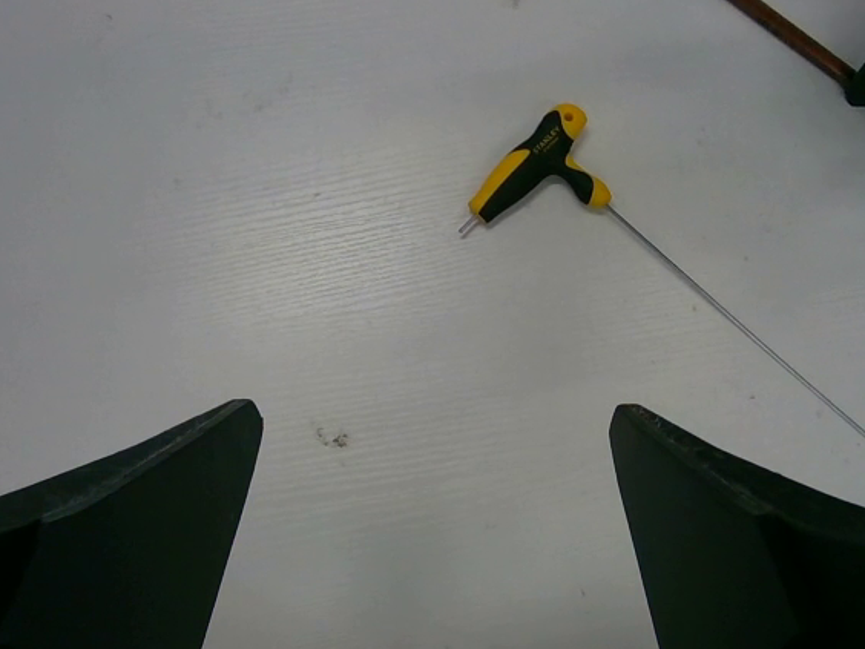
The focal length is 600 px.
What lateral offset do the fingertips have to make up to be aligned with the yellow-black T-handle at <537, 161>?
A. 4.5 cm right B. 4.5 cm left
A
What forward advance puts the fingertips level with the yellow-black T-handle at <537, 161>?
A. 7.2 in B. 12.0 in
A
